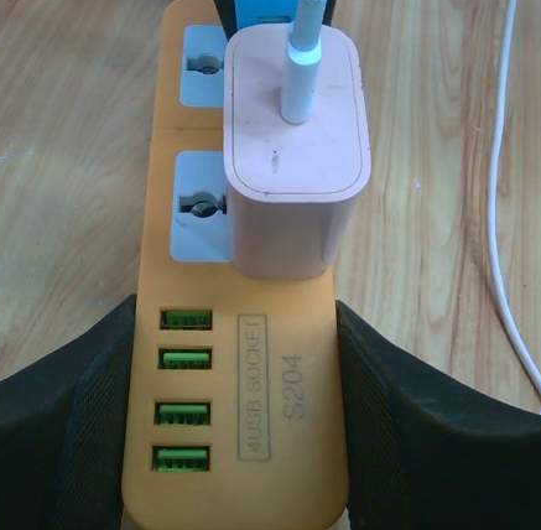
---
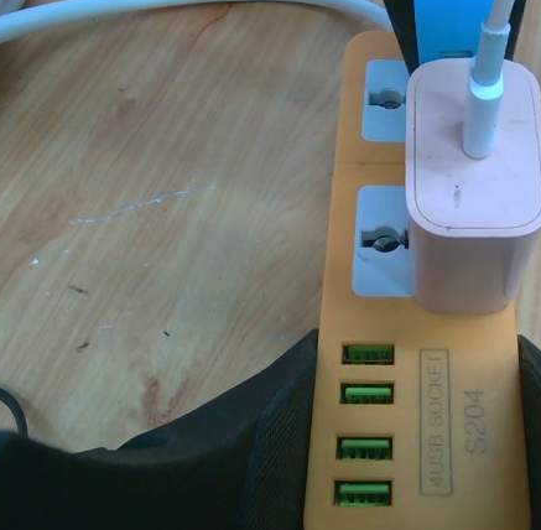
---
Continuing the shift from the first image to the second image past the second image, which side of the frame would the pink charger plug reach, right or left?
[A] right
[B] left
A

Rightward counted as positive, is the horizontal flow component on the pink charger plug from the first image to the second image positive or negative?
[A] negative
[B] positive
B

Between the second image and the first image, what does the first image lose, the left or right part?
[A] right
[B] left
B

